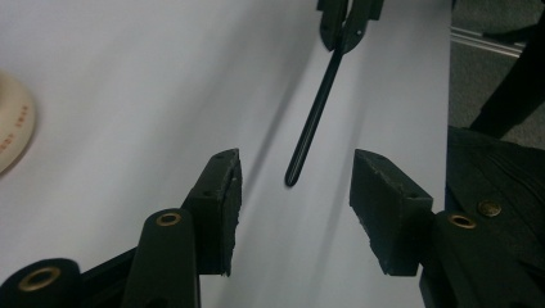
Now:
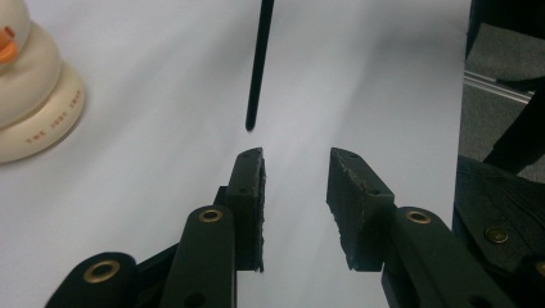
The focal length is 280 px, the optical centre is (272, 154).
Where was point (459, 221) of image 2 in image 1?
[451, 198]
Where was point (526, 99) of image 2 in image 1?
[513, 51]
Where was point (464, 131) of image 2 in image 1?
[452, 91]
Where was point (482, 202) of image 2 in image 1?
[473, 174]
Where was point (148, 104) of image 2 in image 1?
[109, 111]
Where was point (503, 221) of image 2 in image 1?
[494, 193]
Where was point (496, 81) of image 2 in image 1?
[483, 35]
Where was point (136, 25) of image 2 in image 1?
[86, 18]
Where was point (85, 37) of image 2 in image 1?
[28, 39]
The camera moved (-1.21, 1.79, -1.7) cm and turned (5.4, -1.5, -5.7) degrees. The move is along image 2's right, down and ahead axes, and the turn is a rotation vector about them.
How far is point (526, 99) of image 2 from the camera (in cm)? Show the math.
Same point in image 1: (513, 51)
Lens distortion: small
Corrected for the turn = (513, 51) rotated by (-5.4, 1.5, 5.7) degrees = (527, 102)
Parallax in y = 102 - 99 = 3 px, too small to triangulate
Depth: about 123.1 cm
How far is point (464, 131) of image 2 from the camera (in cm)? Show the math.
Same point in image 1: (452, 91)
Lens distortion: small
Corrected for the turn = (452, 91) rotated by (-5.4, 1.5, 5.7) degrees = (464, 136)
Parallax in y = 136 - 131 = 5 px, too small to triangulate
Depth: about 112.2 cm
